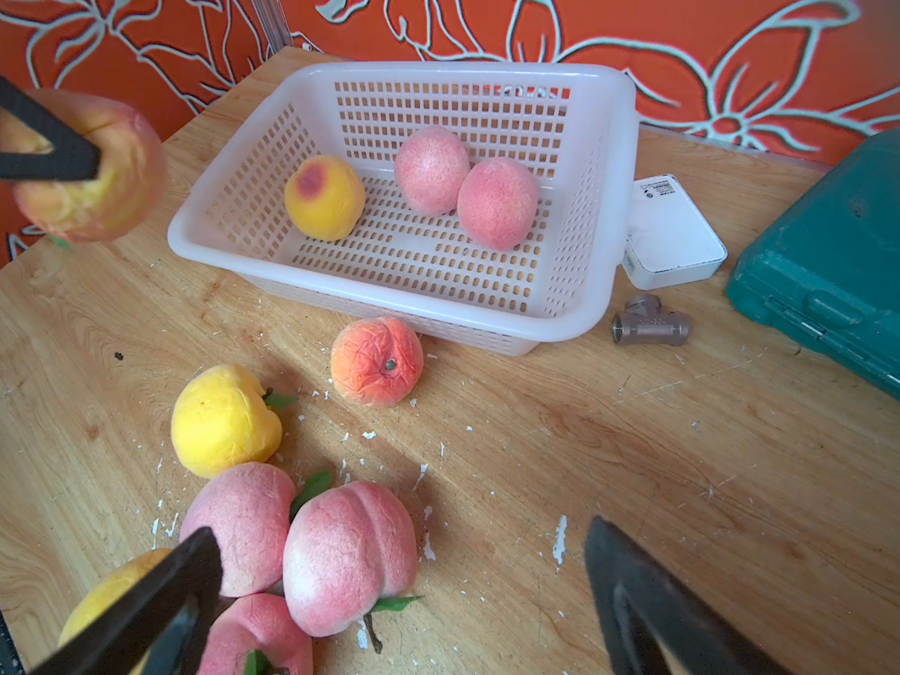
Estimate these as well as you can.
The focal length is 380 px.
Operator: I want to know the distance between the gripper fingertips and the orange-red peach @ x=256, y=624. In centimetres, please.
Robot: 17.5 centimetres
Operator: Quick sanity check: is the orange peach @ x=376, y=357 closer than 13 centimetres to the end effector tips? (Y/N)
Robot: N
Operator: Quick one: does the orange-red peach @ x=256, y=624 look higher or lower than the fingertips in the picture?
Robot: lower
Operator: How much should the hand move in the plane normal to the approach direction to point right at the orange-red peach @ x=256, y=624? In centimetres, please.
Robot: left: 8.3 centimetres / down: 14.3 centimetres
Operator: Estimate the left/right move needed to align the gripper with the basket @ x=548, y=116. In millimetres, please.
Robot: right: 135 millimetres
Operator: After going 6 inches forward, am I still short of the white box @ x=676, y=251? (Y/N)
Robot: Y
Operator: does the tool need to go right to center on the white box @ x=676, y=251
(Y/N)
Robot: Y
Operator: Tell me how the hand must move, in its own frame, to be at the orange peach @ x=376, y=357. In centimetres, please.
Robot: left: 2.2 centimetres / down: 5.1 centimetres / forward: 17.5 centimetres
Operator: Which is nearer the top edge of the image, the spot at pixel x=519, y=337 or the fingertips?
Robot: the spot at pixel x=519, y=337
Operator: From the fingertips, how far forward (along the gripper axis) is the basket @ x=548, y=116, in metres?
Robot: 0.346 metres
